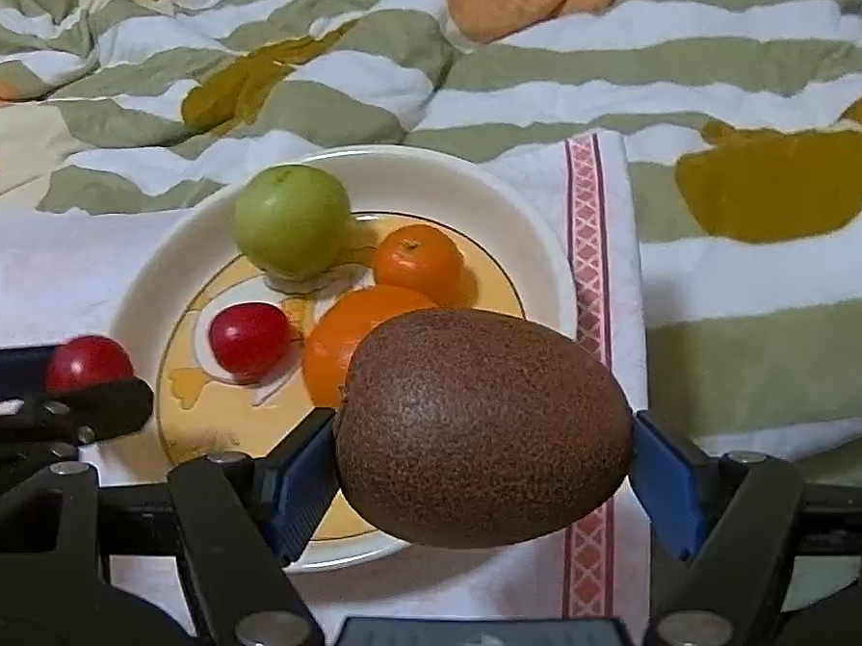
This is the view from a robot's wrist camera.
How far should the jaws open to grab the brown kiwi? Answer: 5.4cm
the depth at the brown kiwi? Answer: 11.8cm
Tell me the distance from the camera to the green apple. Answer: 29.5cm
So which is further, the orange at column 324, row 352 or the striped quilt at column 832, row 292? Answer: The striped quilt
